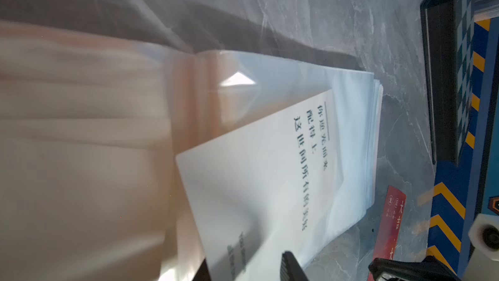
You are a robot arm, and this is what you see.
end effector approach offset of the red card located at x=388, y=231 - 173 millimetres
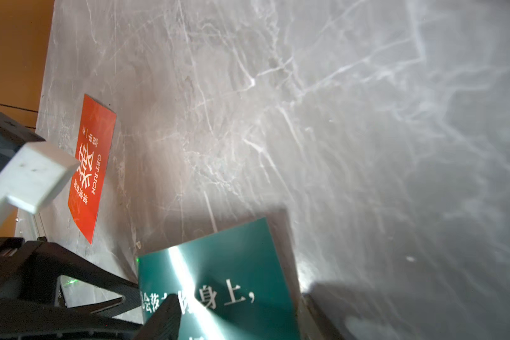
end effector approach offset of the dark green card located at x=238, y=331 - 7 millimetres
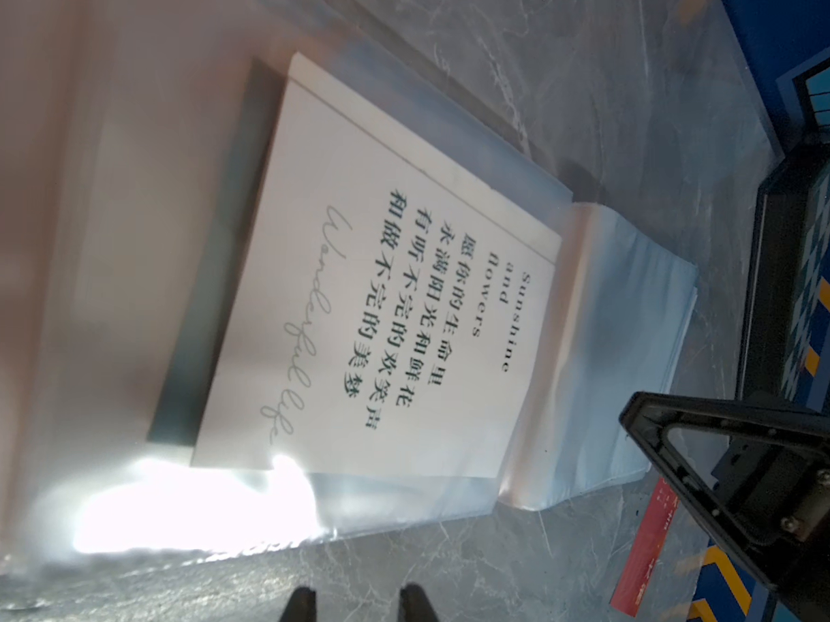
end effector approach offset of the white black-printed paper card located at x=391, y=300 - 74 millimetres
